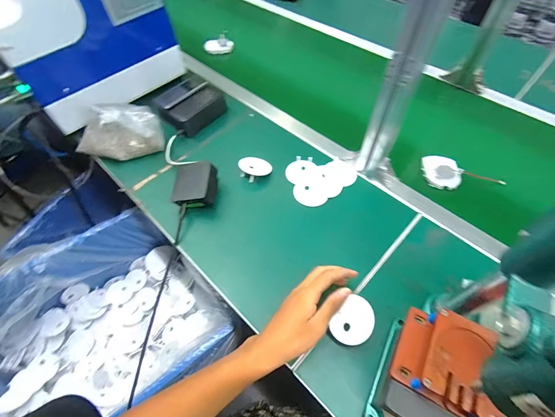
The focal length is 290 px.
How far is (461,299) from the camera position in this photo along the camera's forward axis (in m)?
0.36

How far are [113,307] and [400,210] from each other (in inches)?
30.25

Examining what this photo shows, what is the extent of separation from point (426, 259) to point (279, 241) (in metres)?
0.25

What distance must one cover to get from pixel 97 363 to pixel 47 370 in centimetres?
9.9

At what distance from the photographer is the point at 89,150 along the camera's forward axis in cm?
59.3

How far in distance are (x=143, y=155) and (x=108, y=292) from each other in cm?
42.8

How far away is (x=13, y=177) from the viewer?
1051mm

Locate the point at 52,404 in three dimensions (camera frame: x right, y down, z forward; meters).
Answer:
(-0.242, 0.211, 0.310)

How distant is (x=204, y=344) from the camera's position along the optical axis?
55.0 centimetres

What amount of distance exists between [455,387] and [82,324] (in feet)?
2.74

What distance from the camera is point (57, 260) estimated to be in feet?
2.14

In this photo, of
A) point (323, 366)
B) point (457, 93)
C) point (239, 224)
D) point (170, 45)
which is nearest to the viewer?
point (323, 366)

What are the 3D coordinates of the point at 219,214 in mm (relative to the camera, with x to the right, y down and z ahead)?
(-107, 11, 536)

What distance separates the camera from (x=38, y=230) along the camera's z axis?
0.96m

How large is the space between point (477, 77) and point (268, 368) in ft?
2.68

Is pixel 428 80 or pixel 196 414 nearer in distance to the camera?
pixel 196 414

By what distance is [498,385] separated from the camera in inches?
8.01

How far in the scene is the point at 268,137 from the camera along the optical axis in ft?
2.17

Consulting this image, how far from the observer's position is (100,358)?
0.74 metres

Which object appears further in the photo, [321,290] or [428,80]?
[428,80]

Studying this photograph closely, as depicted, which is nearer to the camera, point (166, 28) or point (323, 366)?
point (323, 366)

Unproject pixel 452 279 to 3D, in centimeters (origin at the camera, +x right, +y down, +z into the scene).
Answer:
(28.0, 11.4, 46.0)

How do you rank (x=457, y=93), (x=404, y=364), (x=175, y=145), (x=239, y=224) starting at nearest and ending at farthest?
1. (x=404, y=364)
2. (x=239, y=224)
3. (x=175, y=145)
4. (x=457, y=93)
